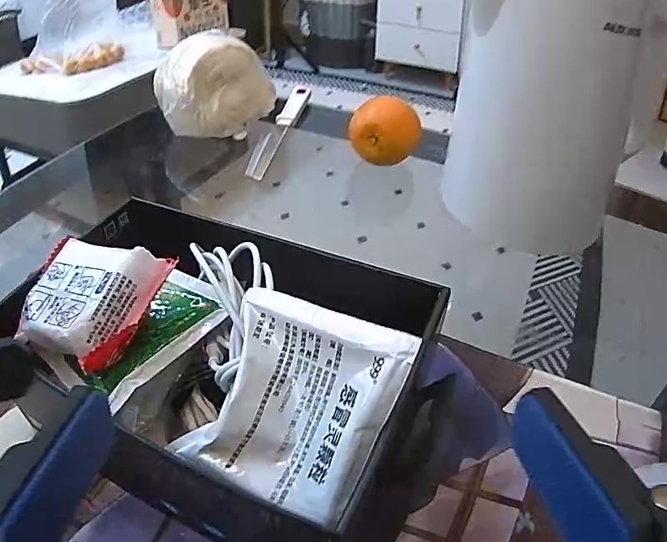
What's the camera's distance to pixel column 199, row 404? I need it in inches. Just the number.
8.3

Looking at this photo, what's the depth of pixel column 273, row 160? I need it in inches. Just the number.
18.0

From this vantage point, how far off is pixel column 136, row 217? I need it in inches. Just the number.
10.2

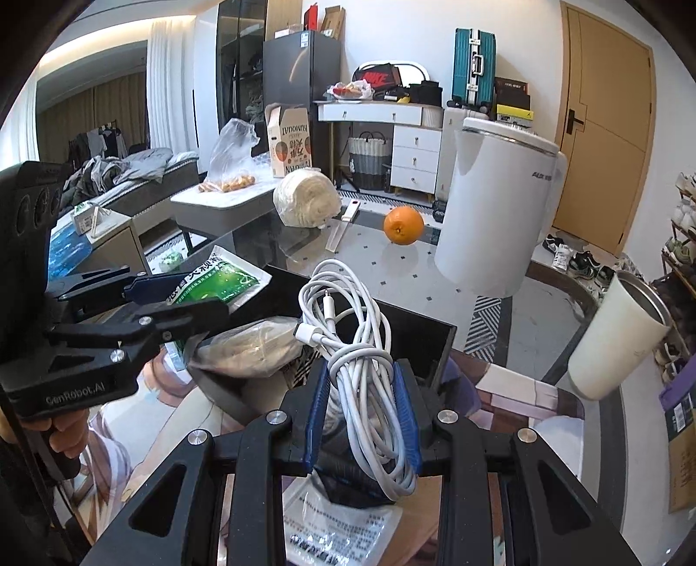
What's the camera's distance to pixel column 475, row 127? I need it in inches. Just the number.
9.4

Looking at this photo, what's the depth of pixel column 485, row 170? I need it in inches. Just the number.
10.0

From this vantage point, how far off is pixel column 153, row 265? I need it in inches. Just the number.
45.4

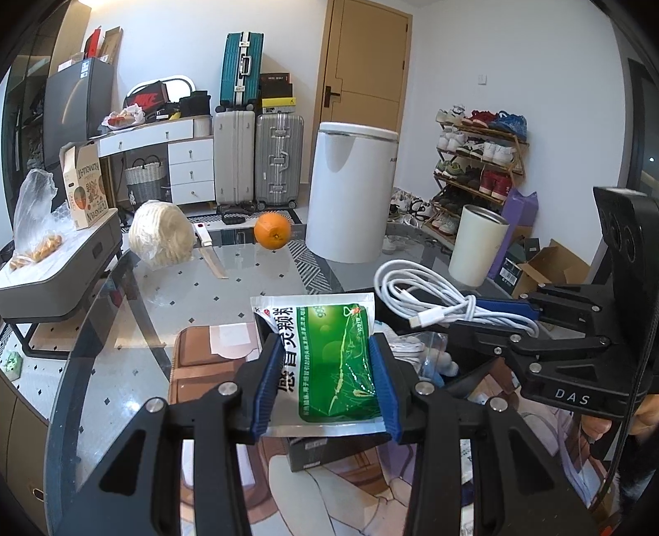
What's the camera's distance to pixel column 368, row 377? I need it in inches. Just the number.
4.3

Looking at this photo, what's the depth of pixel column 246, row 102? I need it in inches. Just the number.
57.5

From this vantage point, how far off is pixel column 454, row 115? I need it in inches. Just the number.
54.8

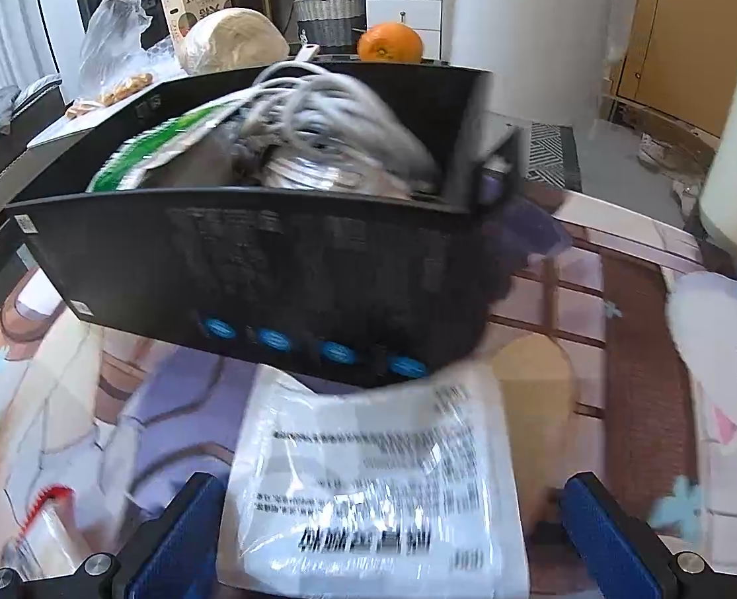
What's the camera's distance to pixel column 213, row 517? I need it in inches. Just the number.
3.7

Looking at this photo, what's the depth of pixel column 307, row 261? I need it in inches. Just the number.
3.7

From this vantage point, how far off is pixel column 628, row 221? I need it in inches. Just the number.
7.8

